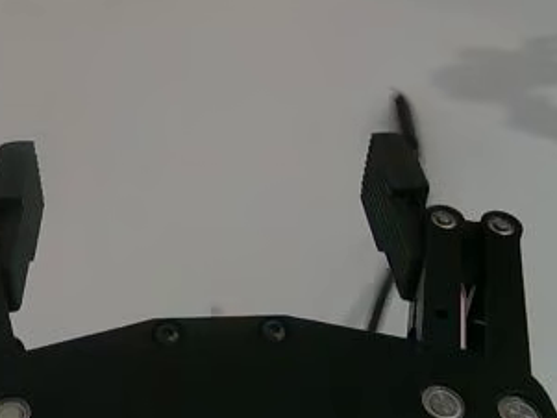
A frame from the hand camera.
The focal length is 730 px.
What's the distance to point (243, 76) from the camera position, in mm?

427

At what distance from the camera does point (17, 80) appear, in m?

0.450

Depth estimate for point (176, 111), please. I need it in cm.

41.6

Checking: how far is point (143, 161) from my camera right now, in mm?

393

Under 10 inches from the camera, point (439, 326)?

Yes

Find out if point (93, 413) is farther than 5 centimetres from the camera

Yes

